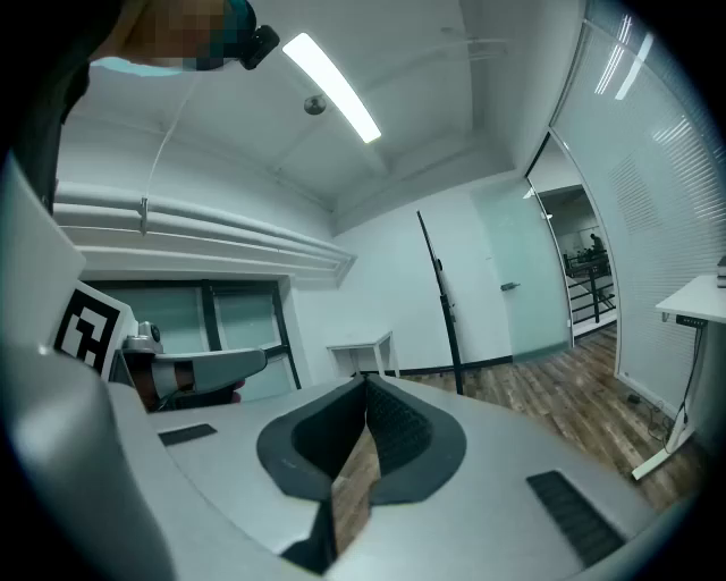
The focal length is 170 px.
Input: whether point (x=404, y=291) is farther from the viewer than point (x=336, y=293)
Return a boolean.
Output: False
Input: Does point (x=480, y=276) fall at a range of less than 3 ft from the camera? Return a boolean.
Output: False
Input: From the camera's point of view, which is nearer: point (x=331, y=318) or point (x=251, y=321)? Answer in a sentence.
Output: Comparing how far point (x=331, y=318) and point (x=251, y=321) are from the camera, the nearer is point (x=251, y=321).
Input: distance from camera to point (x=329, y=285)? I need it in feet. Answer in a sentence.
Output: From the look of it, point (x=329, y=285) is 9.5 ft from the camera.
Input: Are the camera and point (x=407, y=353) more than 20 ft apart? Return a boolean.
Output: False
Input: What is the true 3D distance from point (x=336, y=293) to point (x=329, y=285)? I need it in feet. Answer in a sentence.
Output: The distance of point (x=336, y=293) from point (x=329, y=285) is about 0.7 ft.
